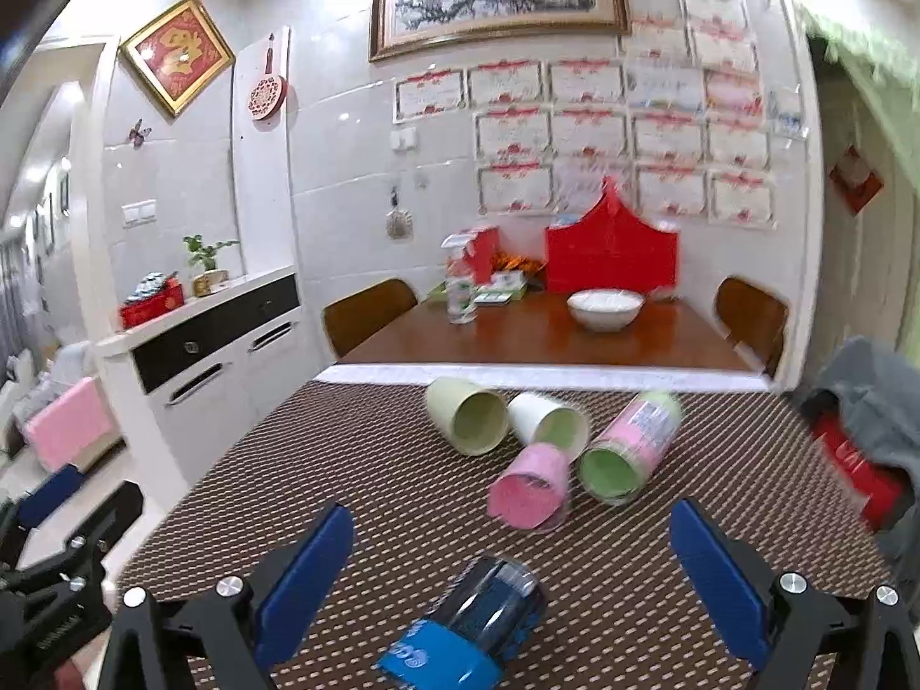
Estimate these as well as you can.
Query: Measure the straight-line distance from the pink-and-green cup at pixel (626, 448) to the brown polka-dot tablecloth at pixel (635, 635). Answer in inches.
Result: approx. 6.7 in
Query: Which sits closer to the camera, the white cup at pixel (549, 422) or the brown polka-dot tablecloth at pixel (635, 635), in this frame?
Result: the brown polka-dot tablecloth
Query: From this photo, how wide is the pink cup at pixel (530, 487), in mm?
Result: approx. 66 mm
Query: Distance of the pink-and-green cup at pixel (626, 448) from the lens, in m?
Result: approx. 0.353 m
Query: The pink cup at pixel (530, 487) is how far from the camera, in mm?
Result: approx. 357 mm
